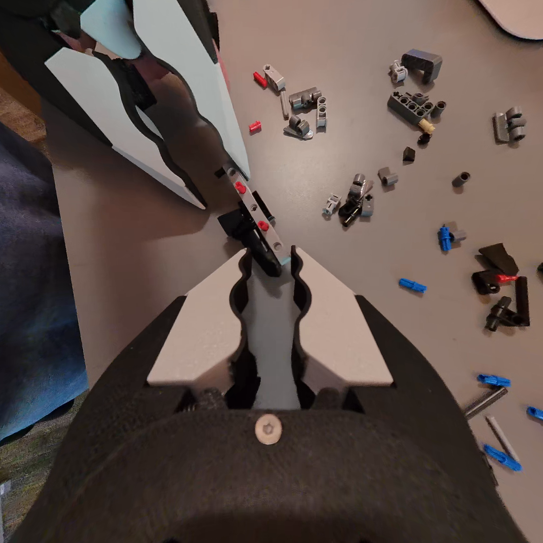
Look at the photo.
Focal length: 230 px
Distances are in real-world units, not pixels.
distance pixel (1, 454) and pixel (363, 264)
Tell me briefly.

Somewhere around 198.7 cm.

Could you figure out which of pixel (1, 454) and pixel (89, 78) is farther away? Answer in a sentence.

It would be pixel (1, 454).

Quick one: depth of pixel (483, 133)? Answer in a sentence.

The camera is 17.0 cm from pixel (483, 133).

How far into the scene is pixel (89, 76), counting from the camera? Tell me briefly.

11.9 cm, roughly.

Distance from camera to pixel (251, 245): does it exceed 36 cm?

no

